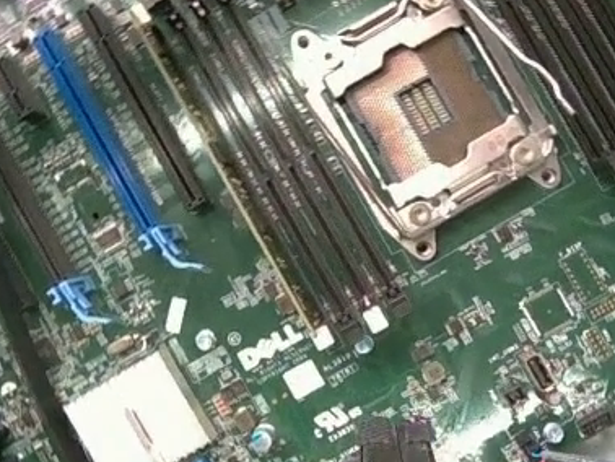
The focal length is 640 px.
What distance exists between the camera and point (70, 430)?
0.848ft

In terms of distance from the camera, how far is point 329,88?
25.0cm

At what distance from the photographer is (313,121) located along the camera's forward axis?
25.4 cm

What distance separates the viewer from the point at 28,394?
0.265 meters

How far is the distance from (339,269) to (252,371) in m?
0.053

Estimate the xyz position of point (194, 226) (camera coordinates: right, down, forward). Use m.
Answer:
(-0.044, -0.001, 0.259)

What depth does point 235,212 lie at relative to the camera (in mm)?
257

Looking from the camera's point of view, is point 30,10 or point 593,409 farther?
point 30,10

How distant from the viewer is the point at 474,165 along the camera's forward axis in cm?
24.2

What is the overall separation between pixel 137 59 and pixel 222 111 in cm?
4.2

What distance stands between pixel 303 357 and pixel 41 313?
10.7cm

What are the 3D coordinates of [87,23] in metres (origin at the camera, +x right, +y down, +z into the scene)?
(-0.085, -0.081, 0.259)

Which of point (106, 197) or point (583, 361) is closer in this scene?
point (583, 361)

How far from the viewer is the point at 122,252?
0.862ft

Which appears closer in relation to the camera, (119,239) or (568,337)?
(568,337)

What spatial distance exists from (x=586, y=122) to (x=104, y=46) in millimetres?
188

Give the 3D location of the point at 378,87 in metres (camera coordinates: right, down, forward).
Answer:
(0.028, -0.056, 0.250)

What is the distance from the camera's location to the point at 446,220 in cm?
24.7

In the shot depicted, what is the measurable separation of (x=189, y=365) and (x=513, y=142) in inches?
6.05

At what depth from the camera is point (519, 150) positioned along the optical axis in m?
0.239

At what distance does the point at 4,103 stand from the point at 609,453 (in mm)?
281
